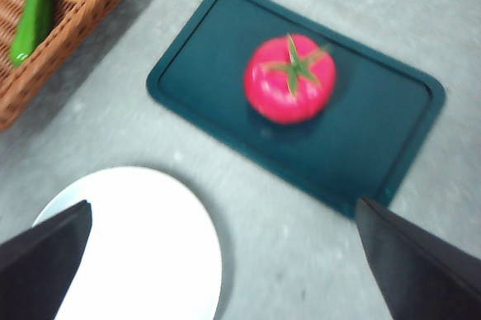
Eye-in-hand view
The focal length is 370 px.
Ignoring left-right and up-down, how far ahead of the fingers along the gripper's axis is the green vegetable?
[1] 5 inches
[2] 2 inches
[3] 1 inch
[4] 12 inches

4

I need to line up with the green vegetable. How far sideways?
[1] left: 8 inches
[2] right: 8 inches

1

To point directly at the green vegetable, which way does the arm need to shift in the wrist camera view, upward or downward?
[1] down
[2] up

2

